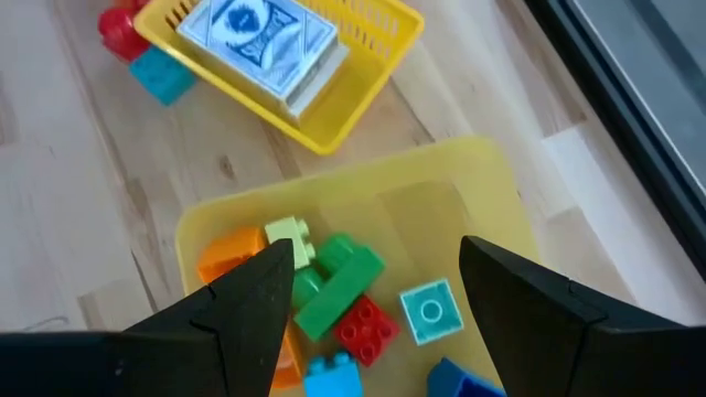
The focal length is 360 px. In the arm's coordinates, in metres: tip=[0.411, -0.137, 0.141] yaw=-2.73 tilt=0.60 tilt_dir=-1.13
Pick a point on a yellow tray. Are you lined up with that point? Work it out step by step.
Yellow tray: pixel (381, 25)
Going straight down, the gripper lands at: (373, 272)
Error right in the image ≈ 0.008 m
Error up in the image ≈ 0.168 m
Image right, in the arm's axes = (cos(yaw), sin(yaw)) = (cos(-2.73), sin(-2.73)) = (-0.916, -0.400)
Image up, in the arm's axes = (-sin(yaw), cos(yaw)) = (0.400, -0.916)
Move = error right × image right + error up × image up = 0.008 × (-0.916, -0.400) + 0.168 × (0.400, -0.916) = (0.060, -0.157) m
Target = tip + move = (0.411, -0.137) + (0.060, -0.157) = (0.471, -0.294) m
Length of the move = √(0.060² + (-0.157)²) = 0.168 m
Lined up (within 0.02 m)? 0.168 ≥ 0.02, so no
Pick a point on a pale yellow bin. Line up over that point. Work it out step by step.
Pale yellow bin: pixel (432, 194)
Going straight down, the gripper lands at: (373, 272)
Error right in the image ≈ 0.045 m
Error up in the image ≈ 0.057 m
Image right, in the arm's axes = (cos(yaw), sin(yaw)) = (cos(-2.73), sin(-2.73)) = (-0.916, -0.400)
Image up, in the arm's axes = (-sin(yaw), cos(yaw)) = (0.400, -0.916)
Move = error right × image right + error up × image up = 0.045 × (-0.916, -0.400) + 0.057 × (0.400, -0.916) = (-0.018, -0.070) m
Target = tip + move = (0.411, -0.137) + (-0.018, -0.070) = (0.393, -0.207) m
Length of the move = √((-0.018)² + (-0.070)²) = 0.072 m
Already lined up (within 0.02 m)? 0.072 ≥ 0.02, so no
